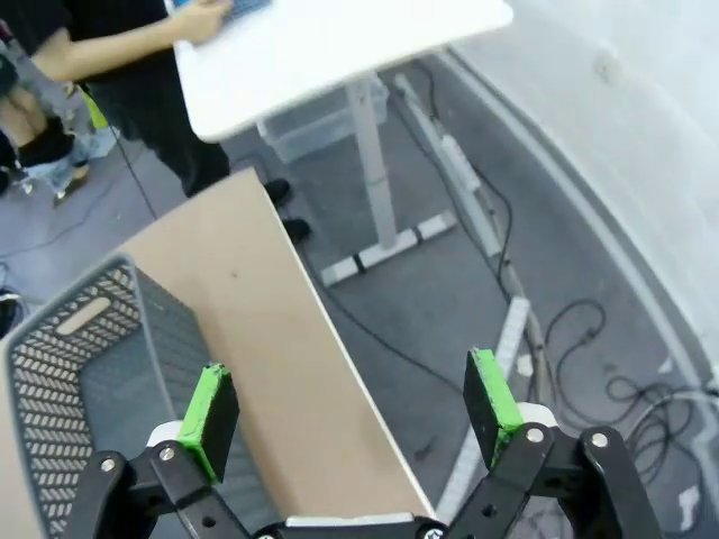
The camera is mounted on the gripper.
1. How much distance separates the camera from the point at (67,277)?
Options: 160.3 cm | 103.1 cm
160.3 cm
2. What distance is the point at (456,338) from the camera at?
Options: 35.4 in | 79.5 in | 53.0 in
53.0 in
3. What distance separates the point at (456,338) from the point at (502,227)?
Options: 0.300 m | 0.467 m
0.467 m
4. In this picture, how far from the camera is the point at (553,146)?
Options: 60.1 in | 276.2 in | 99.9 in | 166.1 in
60.1 in
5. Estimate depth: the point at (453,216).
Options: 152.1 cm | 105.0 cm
152.1 cm
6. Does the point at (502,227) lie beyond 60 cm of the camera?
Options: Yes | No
Yes
